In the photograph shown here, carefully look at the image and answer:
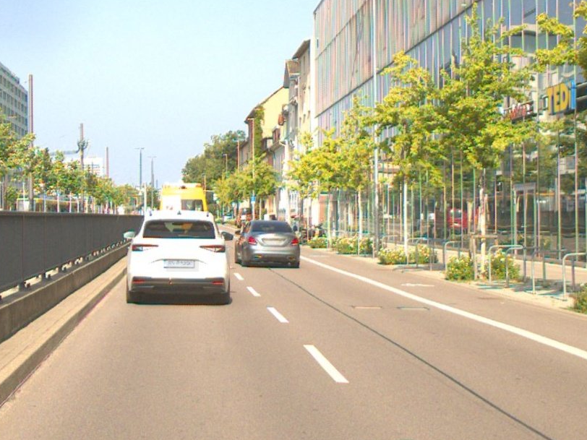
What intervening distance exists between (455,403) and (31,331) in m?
5.64

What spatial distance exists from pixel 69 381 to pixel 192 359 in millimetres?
2156

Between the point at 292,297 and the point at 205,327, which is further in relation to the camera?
the point at 292,297

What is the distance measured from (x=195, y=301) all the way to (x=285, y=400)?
11.7 meters

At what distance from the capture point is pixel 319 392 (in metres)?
10.4

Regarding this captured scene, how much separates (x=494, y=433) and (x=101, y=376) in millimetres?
4038

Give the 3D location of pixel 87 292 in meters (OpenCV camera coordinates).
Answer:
(-3.65, 1.22, 20.48)

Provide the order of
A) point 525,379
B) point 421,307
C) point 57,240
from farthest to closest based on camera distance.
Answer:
point 421,307, point 57,240, point 525,379

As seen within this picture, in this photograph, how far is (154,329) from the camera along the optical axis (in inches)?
624

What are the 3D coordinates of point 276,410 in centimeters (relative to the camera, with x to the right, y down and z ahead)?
(-14, 147, 951)

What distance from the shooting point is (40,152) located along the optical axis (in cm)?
6865

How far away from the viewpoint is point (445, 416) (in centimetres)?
937

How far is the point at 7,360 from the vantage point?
10969mm

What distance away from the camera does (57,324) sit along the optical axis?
14.6 metres

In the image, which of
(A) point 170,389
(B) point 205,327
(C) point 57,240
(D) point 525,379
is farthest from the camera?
(C) point 57,240

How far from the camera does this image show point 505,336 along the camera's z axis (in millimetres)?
15871

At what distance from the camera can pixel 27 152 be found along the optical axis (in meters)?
67.6

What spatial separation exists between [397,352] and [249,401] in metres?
4.14

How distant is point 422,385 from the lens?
11000 millimetres

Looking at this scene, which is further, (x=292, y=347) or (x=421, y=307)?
(x=421, y=307)

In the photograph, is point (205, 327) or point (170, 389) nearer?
point (170, 389)

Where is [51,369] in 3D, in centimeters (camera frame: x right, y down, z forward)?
(-242, 143, 1156)

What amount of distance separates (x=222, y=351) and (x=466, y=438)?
529 centimetres
